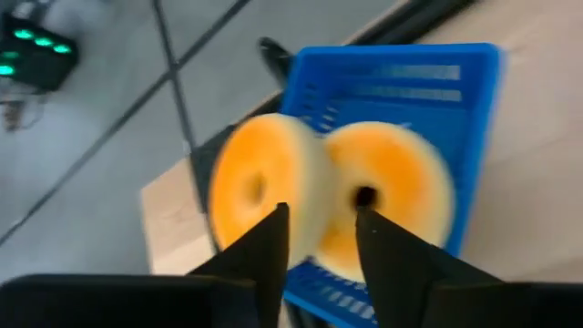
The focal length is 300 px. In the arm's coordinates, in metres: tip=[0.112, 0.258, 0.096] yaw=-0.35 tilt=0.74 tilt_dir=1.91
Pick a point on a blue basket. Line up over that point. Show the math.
Blue basket: pixel (437, 101)
Spot straight below the gripper: (391, 222)
Offset right in the picture: about 0.038 m
Offset up in the picture: about 0.077 m
Picture right, in the arm's axes = (cos(yaw), sin(yaw)) = (cos(-0.35), sin(-0.35)) = (0.939, -0.343)
Picture up, in the arm's axes = (-sin(yaw), cos(yaw)) = (0.343, 0.939)
Move = offset right * picture right + offset up * picture up = 0.038 * (0.939, -0.343) + 0.077 * (0.343, 0.939) = (0.062, 0.059) m
Goal = tip + move = (0.112, 0.258) + (0.062, 0.059) = (0.174, 0.317) m
Length of the move = sqrt(0.062^2 + 0.059^2) = 0.086 m
Lined up to begin with (within 0.02 m)? 0.086 >= 0.02, so no
